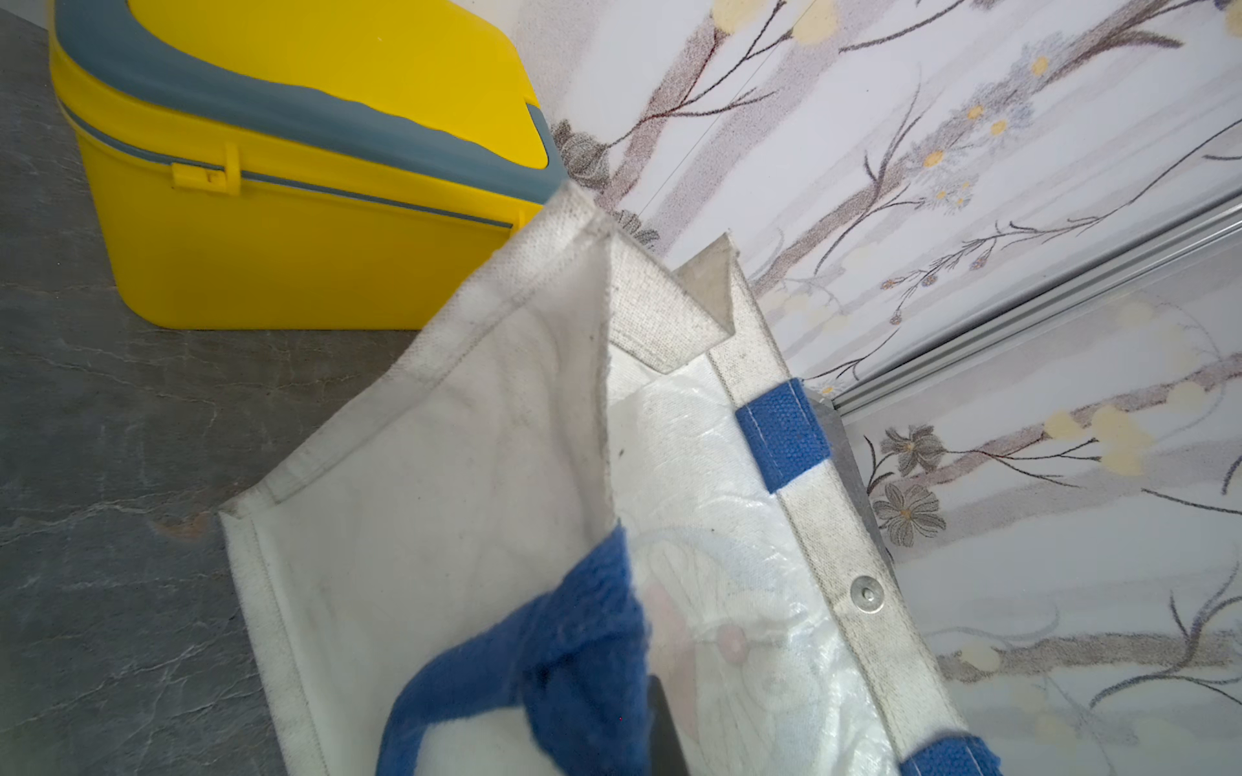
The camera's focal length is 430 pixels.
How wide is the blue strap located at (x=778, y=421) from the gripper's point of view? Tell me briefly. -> Around 35 millimetres across.
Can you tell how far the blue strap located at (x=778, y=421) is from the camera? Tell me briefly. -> About 207 millimetres.
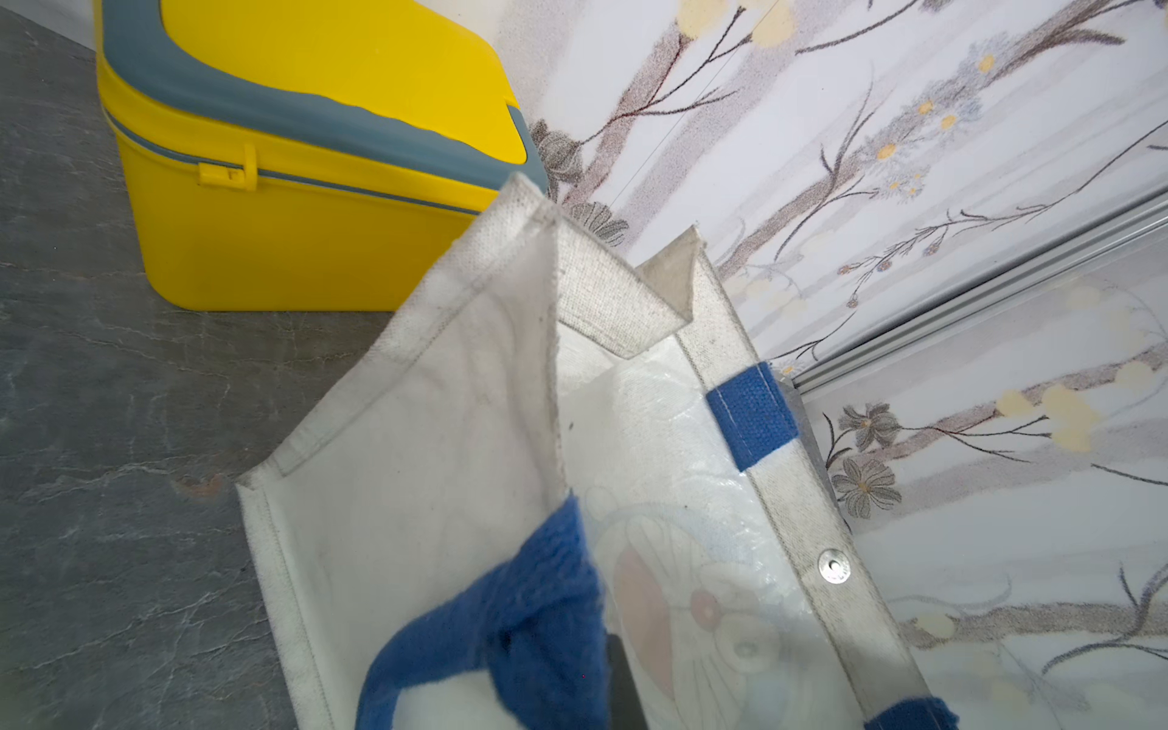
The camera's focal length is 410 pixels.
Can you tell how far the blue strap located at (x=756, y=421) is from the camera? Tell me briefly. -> About 204 millimetres.
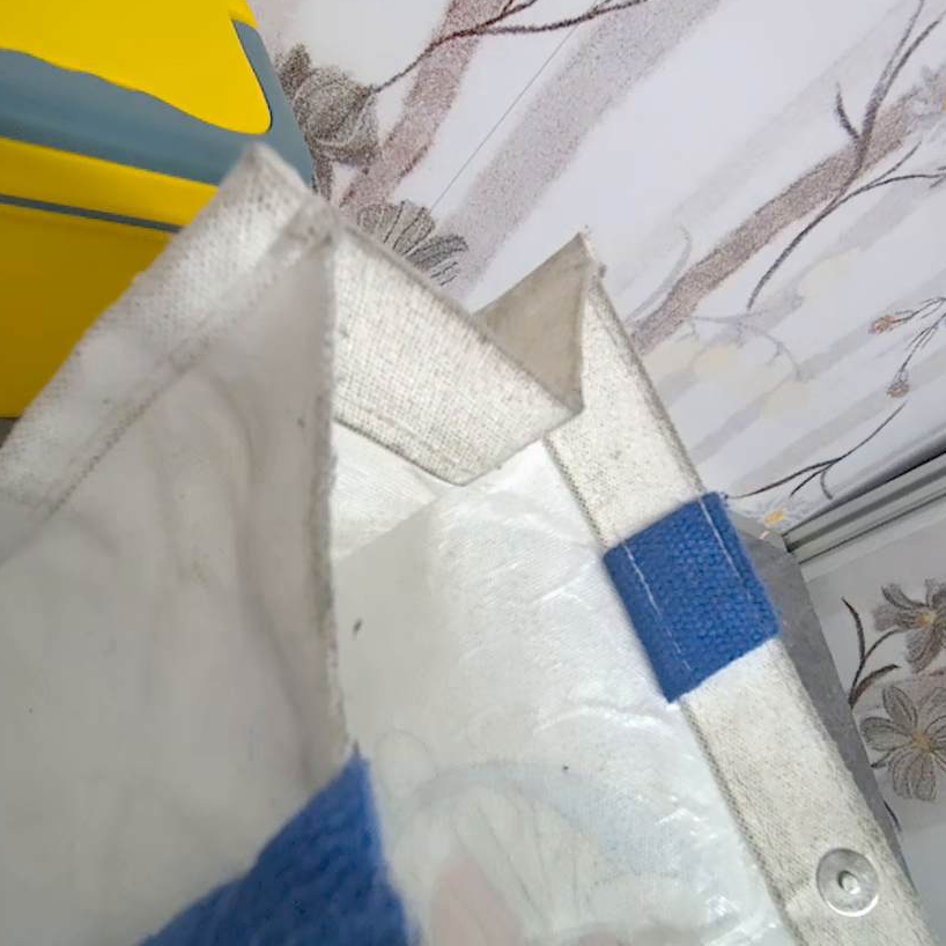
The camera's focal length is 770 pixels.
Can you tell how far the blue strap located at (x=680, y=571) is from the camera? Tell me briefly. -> About 212 millimetres.
